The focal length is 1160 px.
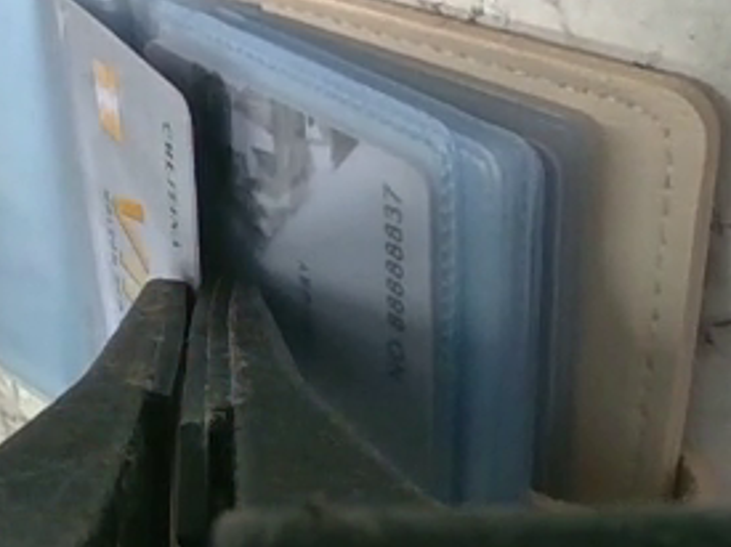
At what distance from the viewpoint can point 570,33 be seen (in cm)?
11.4

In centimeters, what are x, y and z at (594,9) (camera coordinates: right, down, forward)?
(2.2, -2.5, 11.1)

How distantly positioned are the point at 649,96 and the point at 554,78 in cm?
1.1

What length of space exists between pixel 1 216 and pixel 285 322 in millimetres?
78

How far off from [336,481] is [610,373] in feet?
0.17

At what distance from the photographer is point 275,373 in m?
0.11

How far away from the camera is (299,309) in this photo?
0.15m

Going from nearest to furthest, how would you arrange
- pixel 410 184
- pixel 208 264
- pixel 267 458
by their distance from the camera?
pixel 267 458 → pixel 410 184 → pixel 208 264

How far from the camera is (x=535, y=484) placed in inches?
5.40

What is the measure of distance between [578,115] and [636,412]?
3.3cm

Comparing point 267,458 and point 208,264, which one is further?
point 208,264

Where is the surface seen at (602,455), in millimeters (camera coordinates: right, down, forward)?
(26, 20, 132)

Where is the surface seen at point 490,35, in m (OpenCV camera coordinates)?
(0.013, -0.025, 0.120)

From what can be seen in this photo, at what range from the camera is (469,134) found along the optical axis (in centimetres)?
11.6

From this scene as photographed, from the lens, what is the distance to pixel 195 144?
149 mm

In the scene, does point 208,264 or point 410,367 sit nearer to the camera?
point 410,367

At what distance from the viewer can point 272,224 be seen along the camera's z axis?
0.14m

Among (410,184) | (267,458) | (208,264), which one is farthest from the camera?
(208,264)

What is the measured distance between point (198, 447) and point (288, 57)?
55 mm

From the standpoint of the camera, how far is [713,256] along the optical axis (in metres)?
0.12

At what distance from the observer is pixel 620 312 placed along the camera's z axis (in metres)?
0.12

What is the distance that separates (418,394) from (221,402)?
4.0cm
